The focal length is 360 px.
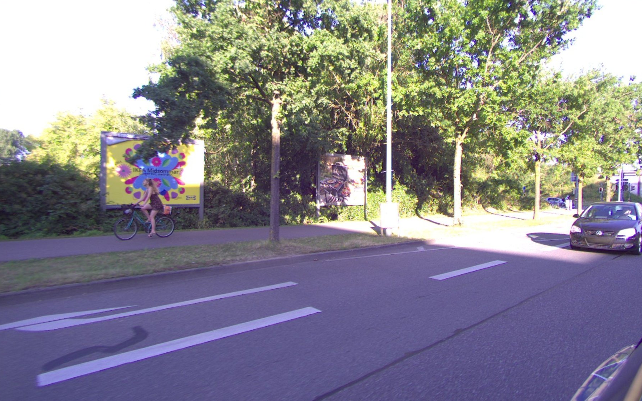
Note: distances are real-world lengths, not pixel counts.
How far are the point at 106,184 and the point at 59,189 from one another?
1454 millimetres

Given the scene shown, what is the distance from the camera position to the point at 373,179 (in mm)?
24905

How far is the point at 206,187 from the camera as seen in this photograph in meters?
15.8

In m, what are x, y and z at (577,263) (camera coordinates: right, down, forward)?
(5.87, 1.39, 8.22)

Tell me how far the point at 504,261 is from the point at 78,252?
981 cm

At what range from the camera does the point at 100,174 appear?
13.3 m

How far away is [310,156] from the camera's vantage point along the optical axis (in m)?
18.1

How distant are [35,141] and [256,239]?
16.6 meters

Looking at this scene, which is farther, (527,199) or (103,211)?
(527,199)

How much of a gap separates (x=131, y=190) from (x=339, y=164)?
10.8 metres

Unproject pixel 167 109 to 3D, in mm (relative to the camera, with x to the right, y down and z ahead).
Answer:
(-3161, -1802, 7275)

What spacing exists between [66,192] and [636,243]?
18205 mm

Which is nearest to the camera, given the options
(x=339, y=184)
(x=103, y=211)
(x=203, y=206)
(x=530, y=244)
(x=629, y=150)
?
(x=530, y=244)

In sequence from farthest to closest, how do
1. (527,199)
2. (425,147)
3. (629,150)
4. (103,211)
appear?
(527,199)
(629,150)
(425,147)
(103,211)

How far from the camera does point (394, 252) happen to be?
9.72m

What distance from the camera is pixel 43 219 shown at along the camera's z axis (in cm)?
1100

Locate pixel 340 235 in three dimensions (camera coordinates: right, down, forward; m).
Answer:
(0.68, 1.17, 12.40)

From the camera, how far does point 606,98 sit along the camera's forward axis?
66.3ft

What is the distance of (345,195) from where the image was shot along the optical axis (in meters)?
20.7

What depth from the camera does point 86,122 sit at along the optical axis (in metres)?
19.4

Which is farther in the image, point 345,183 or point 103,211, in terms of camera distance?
point 345,183

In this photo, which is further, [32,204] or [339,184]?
[339,184]

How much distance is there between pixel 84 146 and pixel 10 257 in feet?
43.4
